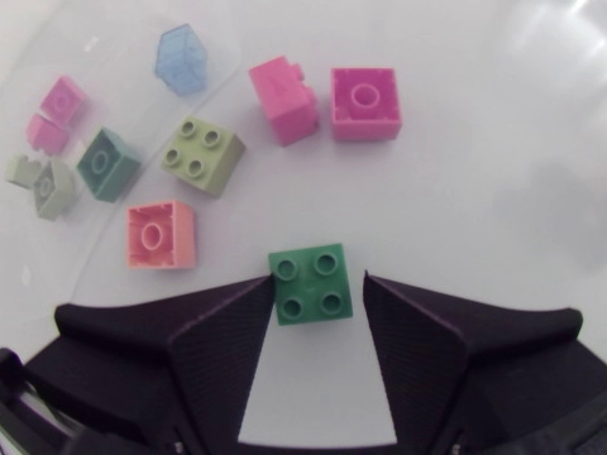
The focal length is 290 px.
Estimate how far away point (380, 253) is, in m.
0.132
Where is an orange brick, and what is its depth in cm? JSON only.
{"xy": [159, 236], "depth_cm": 12.7}
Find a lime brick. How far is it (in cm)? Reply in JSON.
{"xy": [205, 154], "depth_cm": 12.8}
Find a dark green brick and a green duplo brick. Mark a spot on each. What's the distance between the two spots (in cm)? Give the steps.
Dark green brick: at (109, 164), depth ~ 12.9 cm
Green duplo brick: at (312, 285), depth ~ 11.3 cm
Gap across the image ~ 12.8 cm
Depth gap = 12.9 - 11.3 = 1.6 cm
Straight-line distance = sqrt(gap across the image**2 + depth gap**2) = sqrt(12.8**2 + 1.6**2) = 12.9 cm
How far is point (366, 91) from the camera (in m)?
0.127
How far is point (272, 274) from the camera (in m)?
0.111
